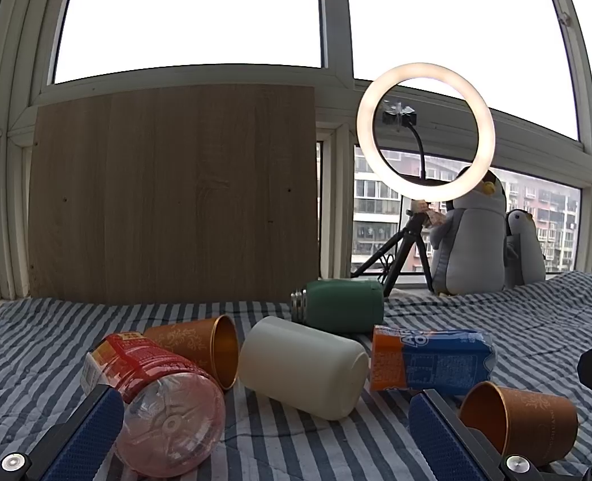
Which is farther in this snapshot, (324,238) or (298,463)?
(324,238)

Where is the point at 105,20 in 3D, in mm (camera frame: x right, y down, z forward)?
(-397, -505, 571)

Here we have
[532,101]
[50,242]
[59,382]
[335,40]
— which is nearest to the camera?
[59,382]

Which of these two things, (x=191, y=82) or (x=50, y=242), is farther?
(x=191, y=82)

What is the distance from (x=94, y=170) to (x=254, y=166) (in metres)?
0.292

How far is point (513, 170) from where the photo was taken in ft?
2.558

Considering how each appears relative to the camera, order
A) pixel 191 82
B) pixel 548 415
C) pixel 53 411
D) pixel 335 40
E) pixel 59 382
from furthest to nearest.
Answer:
pixel 335 40 > pixel 191 82 > pixel 59 382 > pixel 53 411 > pixel 548 415

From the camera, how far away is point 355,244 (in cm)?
75.1

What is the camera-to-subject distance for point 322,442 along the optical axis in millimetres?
234

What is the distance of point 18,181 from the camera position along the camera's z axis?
55.9 centimetres

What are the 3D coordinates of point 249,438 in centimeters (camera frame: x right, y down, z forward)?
(-3.4, 15.3, 23.6)

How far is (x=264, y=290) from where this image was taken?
0.598m

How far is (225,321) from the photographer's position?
1.092 ft

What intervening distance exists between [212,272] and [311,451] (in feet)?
1.330

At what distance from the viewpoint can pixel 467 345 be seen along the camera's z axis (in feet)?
0.934

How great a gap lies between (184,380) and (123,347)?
6.4 cm

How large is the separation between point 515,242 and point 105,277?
88.7cm

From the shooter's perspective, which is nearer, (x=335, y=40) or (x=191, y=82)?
(x=191, y=82)

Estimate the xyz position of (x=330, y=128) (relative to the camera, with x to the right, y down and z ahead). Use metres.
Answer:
(0.070, -0.223, 0.667)

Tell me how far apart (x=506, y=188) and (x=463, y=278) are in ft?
1.131

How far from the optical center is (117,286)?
1.821ft

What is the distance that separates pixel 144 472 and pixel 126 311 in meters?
0.374

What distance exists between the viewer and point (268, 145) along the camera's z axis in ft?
1.969
